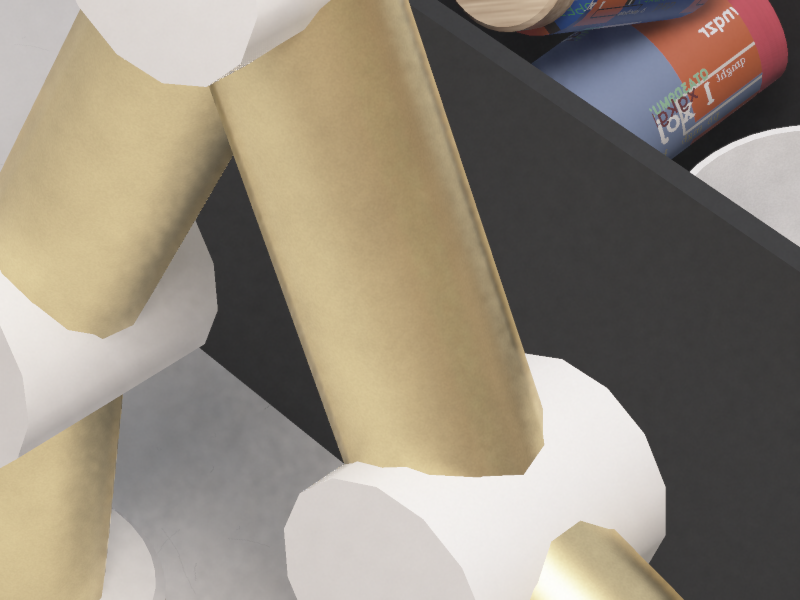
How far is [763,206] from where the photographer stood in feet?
3.78

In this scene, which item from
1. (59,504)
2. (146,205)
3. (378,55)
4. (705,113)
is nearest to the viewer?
(378,55)

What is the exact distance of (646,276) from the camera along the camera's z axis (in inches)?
42.18

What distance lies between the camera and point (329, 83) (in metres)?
0.88

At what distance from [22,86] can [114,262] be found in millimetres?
450

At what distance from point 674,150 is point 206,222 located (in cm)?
19.3

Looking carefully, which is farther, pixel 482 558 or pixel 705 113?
pixel 705 113

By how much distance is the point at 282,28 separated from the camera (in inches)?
33.74

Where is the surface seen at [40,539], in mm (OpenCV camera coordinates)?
(-124, 82, 1072)

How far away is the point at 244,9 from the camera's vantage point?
2.761 ft

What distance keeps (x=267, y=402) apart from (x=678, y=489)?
0.23 meters

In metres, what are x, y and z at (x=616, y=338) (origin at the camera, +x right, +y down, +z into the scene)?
(0.076, 0.014, 1.095)

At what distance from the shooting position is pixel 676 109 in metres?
1.26

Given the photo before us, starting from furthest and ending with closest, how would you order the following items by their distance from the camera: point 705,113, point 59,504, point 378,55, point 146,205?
point 705,113 → point 59,504 → point 146,205 → point 378,55

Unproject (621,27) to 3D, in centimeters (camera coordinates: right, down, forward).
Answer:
(9.0, -11.0, 126.1)

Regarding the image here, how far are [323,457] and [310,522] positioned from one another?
0.993ft

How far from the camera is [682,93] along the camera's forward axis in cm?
125.6

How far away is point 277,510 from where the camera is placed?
1218mm

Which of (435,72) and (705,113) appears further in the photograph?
(705,113)

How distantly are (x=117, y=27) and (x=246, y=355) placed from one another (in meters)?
0.40

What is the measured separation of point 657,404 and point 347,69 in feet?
0.86

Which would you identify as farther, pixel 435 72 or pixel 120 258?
pixel 435 72

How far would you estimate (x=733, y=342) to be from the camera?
1053mm
